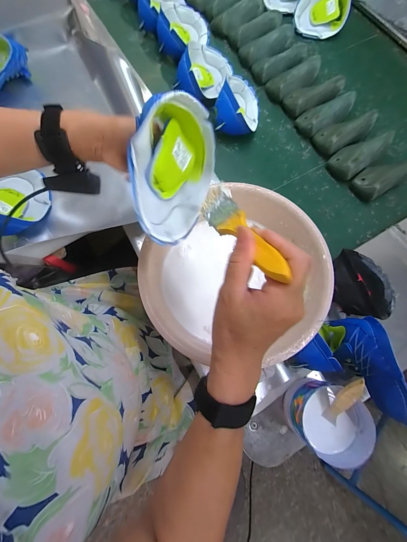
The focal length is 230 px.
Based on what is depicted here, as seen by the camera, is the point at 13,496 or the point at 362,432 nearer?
the point at 13,496

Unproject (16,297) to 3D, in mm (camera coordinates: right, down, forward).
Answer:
(-175, 25, 219)

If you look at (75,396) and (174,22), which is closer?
(75,396)

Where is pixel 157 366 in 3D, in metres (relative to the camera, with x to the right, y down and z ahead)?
(-0.085, 0.177, 0.435)

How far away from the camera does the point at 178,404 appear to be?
17.77 inches

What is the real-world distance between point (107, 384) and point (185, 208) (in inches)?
9.32

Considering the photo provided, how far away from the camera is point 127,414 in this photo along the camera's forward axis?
27.8 centimetres

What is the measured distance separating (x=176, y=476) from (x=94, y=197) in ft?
1.72

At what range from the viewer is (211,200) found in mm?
275

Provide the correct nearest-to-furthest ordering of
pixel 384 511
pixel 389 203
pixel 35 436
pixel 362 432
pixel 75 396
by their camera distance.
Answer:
pixel 35 436
pixel 75 396
pixel 362 432
pixel 389 203
pixel 384 511

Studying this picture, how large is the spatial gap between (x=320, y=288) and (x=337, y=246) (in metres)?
0.23

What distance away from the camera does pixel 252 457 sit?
16.35 inches

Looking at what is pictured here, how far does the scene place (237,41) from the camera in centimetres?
74.0

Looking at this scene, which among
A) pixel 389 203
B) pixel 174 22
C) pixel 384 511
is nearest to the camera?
pixel 389 203

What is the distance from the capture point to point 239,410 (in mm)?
215

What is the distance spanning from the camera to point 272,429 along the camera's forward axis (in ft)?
1.41

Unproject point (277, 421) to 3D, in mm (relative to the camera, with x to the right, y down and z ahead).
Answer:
(136, 277, 432)

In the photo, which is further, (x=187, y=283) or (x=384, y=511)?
(x=384, y=511)

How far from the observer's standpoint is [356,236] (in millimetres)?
568

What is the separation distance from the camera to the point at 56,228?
1.688 ft

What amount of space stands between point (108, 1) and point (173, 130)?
37.79 inches

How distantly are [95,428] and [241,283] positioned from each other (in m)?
0.18

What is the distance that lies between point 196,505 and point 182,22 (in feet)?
3.59
